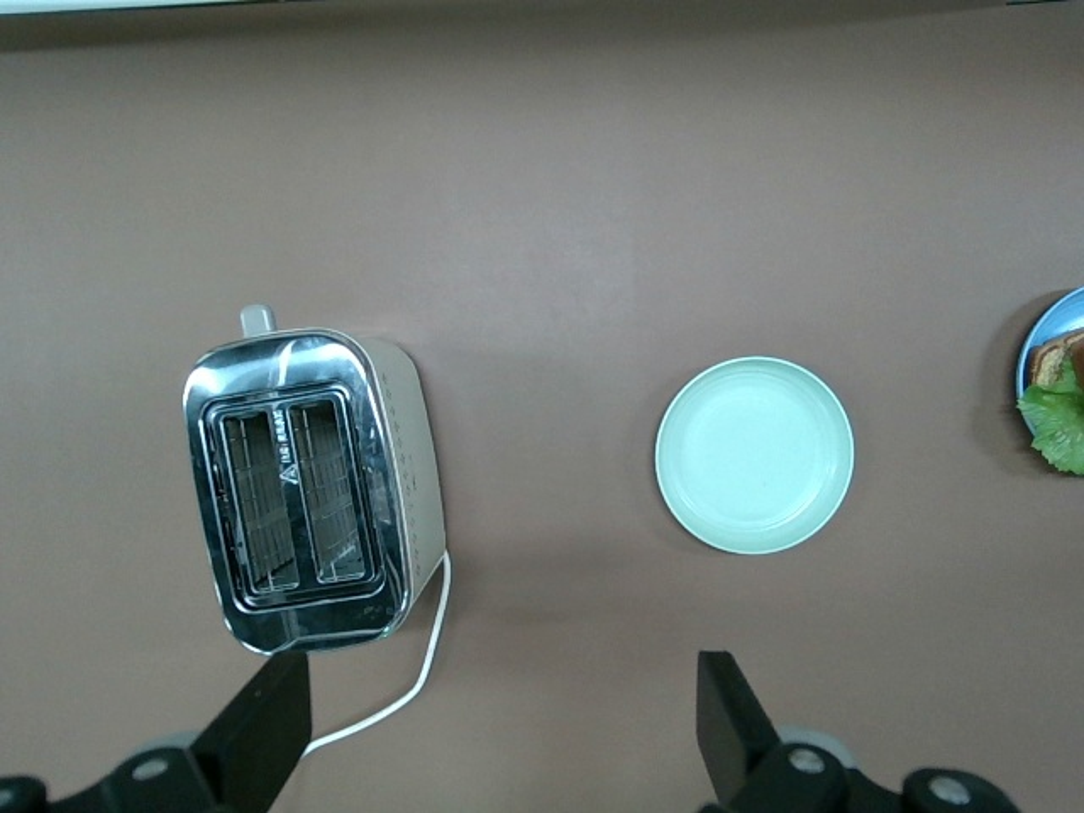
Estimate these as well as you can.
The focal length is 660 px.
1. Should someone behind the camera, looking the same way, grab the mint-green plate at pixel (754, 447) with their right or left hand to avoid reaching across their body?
right
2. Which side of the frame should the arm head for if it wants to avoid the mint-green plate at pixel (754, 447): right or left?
left
